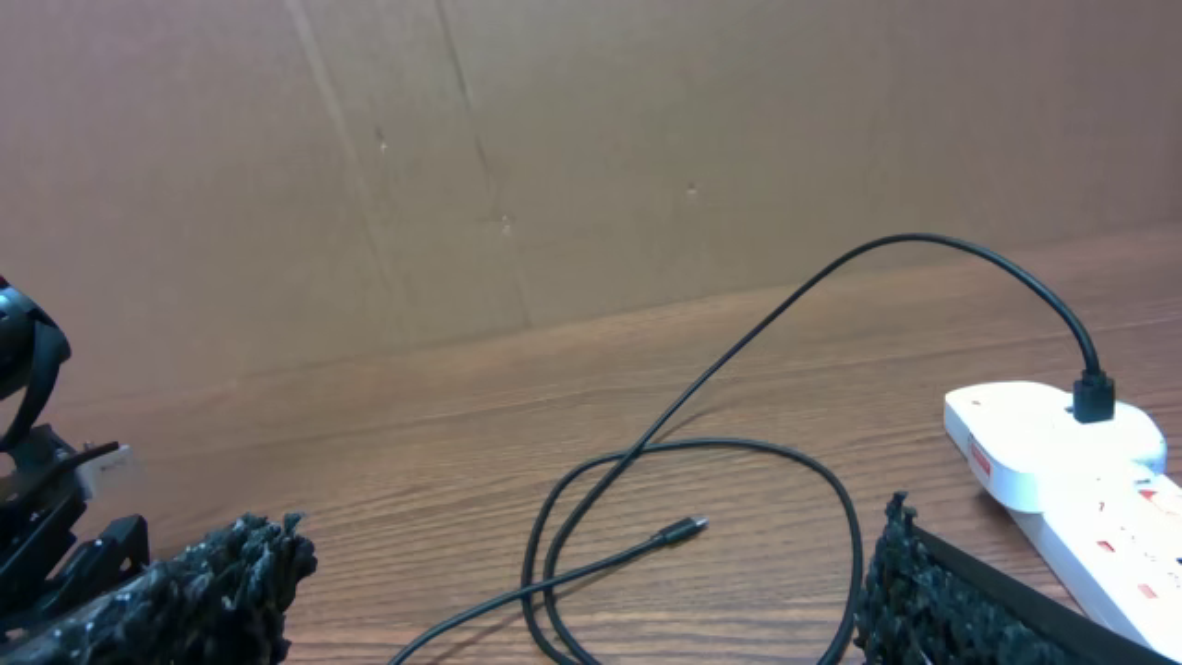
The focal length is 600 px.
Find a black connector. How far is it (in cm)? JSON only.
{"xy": [1094, 403], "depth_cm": 26.0}
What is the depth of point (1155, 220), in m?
0.543
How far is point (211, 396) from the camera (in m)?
0.704
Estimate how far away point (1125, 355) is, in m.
0.389
